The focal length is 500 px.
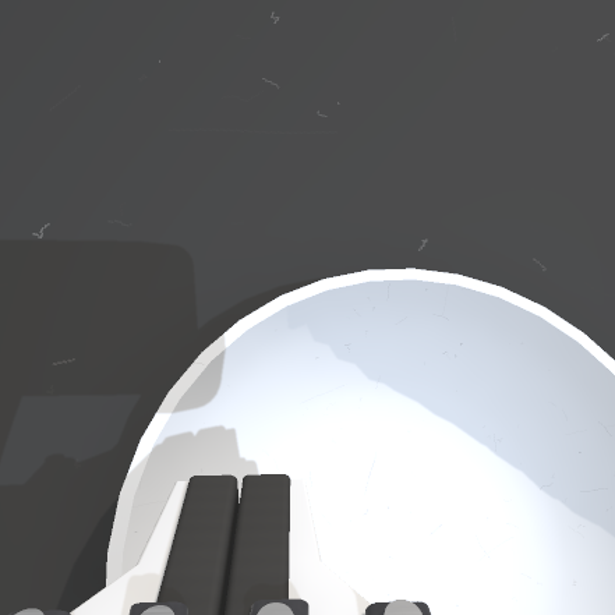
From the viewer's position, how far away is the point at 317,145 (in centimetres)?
17.3

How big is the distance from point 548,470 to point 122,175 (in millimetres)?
153

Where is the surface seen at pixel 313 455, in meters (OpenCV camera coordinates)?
(0.002, 0.040, 0.133)

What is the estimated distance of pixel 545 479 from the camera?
132 millimetres

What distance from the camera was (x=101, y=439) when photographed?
0.14 meters

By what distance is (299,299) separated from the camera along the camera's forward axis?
0.12 m

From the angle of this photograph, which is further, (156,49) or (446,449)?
(156,49)

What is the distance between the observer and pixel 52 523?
127 millimetres

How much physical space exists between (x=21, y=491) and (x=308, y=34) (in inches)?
6.93

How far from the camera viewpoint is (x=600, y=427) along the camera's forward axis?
12.6 cm

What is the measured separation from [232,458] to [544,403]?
0.273ft

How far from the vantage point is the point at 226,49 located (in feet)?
0.60

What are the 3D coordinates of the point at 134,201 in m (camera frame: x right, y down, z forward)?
(-0.054, -0.033, 0.160)

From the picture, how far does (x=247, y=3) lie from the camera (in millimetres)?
192

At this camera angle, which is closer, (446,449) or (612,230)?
(446,449)

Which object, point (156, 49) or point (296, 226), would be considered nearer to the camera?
point (296, 226)

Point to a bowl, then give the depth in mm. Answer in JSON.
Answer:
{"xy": [459, 486], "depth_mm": 133}

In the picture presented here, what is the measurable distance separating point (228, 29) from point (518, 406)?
16.2 centimetres
